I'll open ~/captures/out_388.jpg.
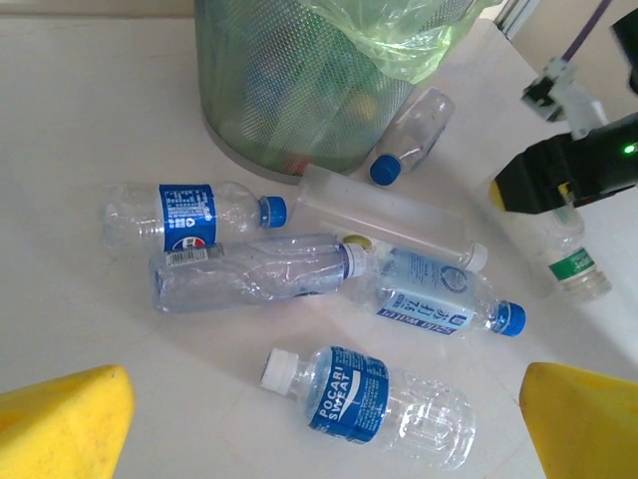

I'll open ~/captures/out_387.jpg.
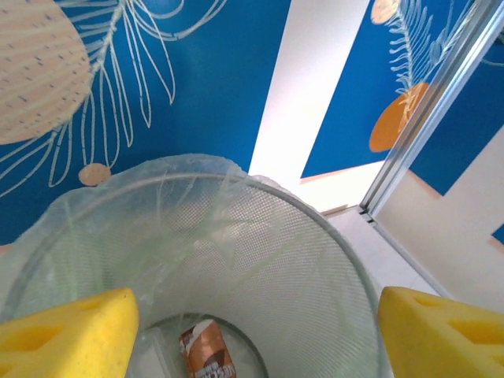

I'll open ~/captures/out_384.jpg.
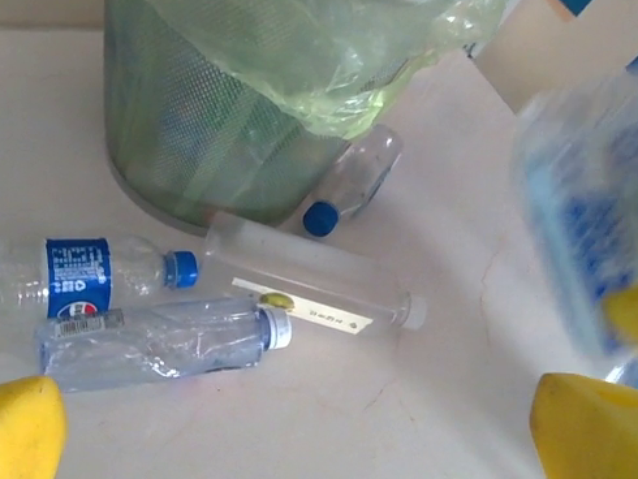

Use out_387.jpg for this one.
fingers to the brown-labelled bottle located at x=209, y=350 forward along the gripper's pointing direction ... 7.7 in
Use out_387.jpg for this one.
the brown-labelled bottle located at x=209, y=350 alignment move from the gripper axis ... Left: 2.3 in, down: 11.3 in
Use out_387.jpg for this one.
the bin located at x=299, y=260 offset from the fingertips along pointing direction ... 7.3 in
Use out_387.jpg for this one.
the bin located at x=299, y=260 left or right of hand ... Right
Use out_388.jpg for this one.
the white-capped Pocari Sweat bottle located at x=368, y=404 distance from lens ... 10.9 in
